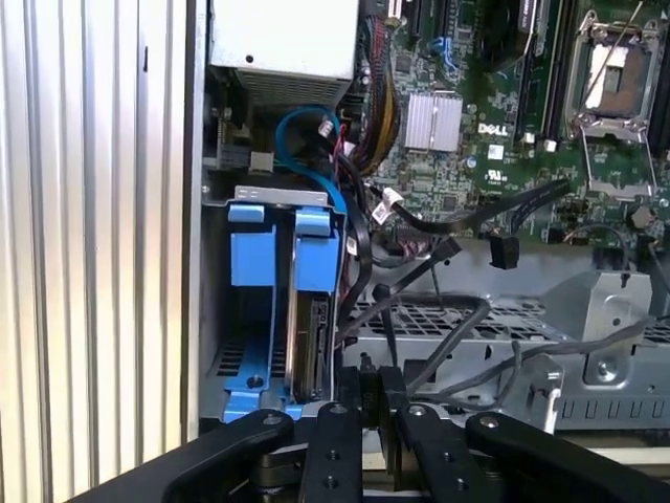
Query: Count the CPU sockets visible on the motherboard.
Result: There is one CPU socket visible.
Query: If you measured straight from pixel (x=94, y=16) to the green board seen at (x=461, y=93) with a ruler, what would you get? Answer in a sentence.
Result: Pixel (x=94, y=16) and the green board seen at (x=461, y=93) are 290 millimetres apart.
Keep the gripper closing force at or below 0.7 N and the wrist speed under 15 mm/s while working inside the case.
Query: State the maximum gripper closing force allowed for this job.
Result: The maximum gripper closing force is 0.7 N.
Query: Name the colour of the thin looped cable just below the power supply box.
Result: Blue
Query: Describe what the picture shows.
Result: A black robot gripper reaches into an open Dell computer case with a motherboard, drive bay, loose cables and a power supply, next to a ribbed metallic surface.
